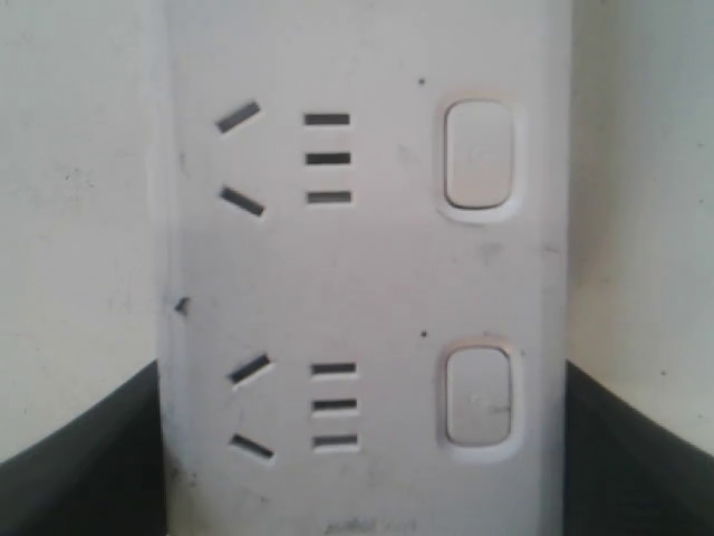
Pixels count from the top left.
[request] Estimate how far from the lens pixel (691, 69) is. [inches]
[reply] 4.8
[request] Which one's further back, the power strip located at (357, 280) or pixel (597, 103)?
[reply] pixel (597, 103)
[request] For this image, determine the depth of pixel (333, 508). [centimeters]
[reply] 6.4
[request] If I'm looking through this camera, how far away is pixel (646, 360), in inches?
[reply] 5.2
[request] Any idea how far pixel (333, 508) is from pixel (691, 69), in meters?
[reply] 0.117
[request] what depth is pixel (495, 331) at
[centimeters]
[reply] 8.0
